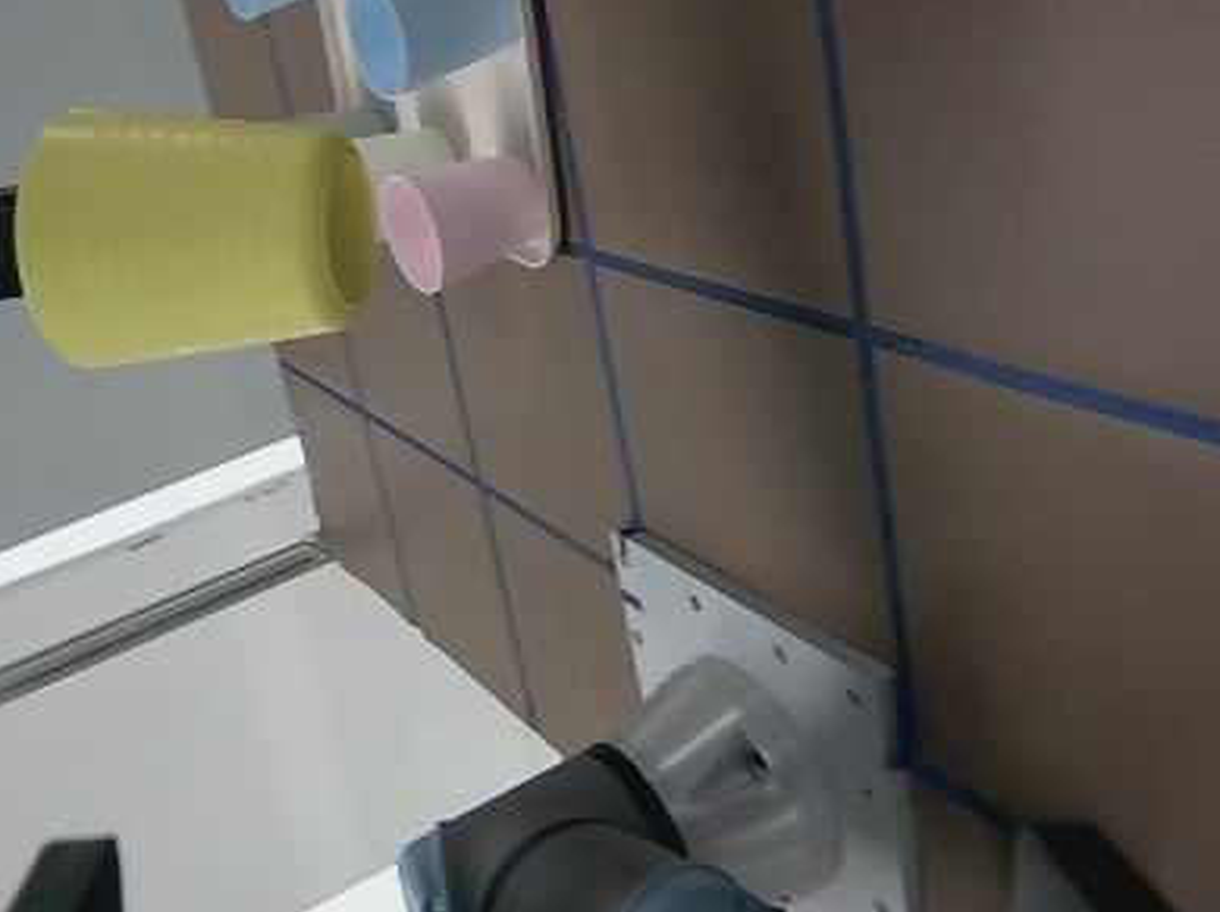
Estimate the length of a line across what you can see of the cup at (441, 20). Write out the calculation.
True size ≈ 10.3 cm
Endpoints: (353, 40), (519, 3)
Size in the image = √((519 − 353)² + (40 − 3)²) = 170 px
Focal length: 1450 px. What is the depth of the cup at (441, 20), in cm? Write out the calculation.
Depth = focal length × true size ÷ size in the image = 1450 × 10.3 ÷ 170 = 87.9 cm
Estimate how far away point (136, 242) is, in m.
0.400
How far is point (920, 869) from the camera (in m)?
0.792
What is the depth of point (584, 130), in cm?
83.7
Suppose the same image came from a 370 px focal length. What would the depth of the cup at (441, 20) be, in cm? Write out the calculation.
Depth = focal length × true size ÷ size in the image = 370 × 10.3 ÷ 170 = 22.4 cm
